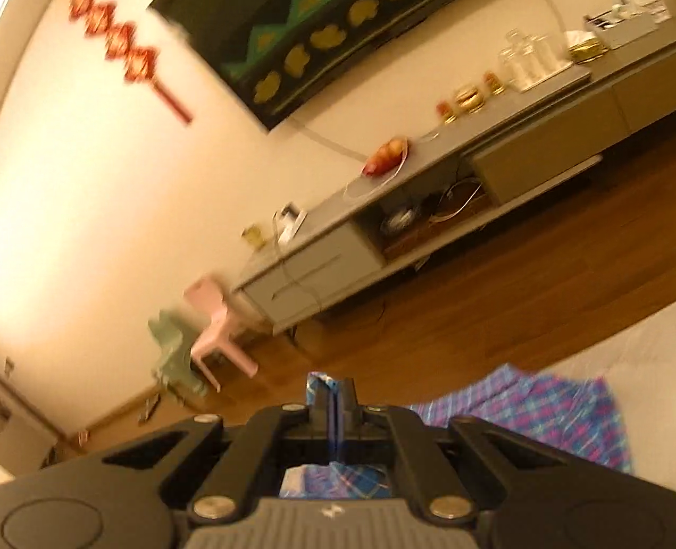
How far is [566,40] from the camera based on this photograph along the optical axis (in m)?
1.109

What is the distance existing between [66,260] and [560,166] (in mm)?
2700

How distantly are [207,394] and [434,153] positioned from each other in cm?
176.0

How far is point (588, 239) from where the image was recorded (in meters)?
1.110

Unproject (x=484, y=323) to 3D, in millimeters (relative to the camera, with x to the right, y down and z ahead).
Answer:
(464, 152, 1198)

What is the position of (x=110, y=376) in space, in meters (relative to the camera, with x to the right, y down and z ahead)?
(-1.812, 0.791, 2.725)

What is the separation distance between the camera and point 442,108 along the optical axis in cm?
141.5

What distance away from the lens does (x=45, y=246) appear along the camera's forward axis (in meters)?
2.122

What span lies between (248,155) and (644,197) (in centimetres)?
157.1

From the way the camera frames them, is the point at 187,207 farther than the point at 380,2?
Yes

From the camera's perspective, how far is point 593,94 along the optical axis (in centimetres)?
96.9

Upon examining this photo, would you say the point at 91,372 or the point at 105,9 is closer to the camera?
the point at 105,9

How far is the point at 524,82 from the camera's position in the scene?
46.35 inches

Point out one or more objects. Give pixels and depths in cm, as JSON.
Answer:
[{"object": "green chair", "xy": [174, 357], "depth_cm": 211.7}, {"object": "wooden floor", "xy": [544, 268], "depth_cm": 117.7}, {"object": "long grey low cabinet", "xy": [437, 214], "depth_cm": 141.0}, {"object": "pink chair", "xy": [220, 331], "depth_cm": 195.5}, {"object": "shirt", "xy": [544, 416], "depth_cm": 32.9}]

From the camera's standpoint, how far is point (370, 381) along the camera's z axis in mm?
1358

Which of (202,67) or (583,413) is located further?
(202,67)

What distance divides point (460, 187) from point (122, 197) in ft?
5.437

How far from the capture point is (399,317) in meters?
1.521
